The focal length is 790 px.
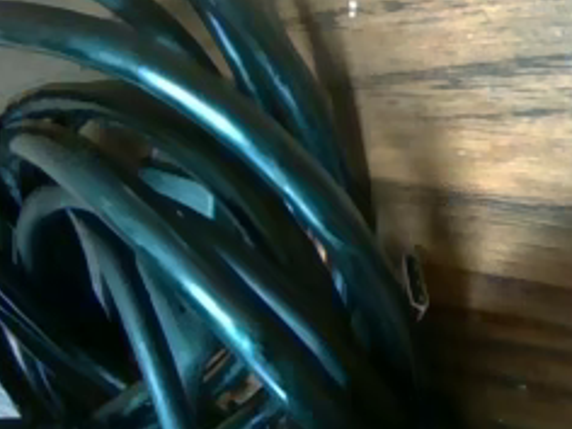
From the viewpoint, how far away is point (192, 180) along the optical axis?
0.313 ft

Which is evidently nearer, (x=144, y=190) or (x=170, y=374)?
(x=144, y=190)

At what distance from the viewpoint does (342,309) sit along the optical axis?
86 mm

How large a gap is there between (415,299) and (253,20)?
0.04 m

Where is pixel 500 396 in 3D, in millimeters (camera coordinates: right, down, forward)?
(26, 22, 94)

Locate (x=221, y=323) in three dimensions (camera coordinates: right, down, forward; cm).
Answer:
(-0.6, 1.0, 8.0)

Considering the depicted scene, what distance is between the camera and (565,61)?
70 millimetres

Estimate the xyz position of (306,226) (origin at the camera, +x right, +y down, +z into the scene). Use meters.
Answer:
(0.002, 0.001, 0.083)

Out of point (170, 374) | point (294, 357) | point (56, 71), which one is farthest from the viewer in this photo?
point (56, 71)

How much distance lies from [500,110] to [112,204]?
0.137 feet

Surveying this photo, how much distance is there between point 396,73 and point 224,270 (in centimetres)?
2.8

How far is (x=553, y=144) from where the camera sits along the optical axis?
0.07 m

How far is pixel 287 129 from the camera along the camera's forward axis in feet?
0.29

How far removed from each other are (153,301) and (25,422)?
0.04 meters

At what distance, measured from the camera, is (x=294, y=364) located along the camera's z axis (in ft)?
0.26

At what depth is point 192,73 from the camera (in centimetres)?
8.3

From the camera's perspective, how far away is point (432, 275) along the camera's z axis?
0.306ft

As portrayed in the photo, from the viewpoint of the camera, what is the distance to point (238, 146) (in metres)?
0.08

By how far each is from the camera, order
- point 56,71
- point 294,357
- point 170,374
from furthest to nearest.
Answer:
point 56,71, point 170,374, point 294,357

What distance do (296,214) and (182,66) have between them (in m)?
0.02

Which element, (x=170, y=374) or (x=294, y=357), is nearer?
(x=294, y=357)

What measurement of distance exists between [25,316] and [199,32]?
0.205 ft

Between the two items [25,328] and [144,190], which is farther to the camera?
[25,328]
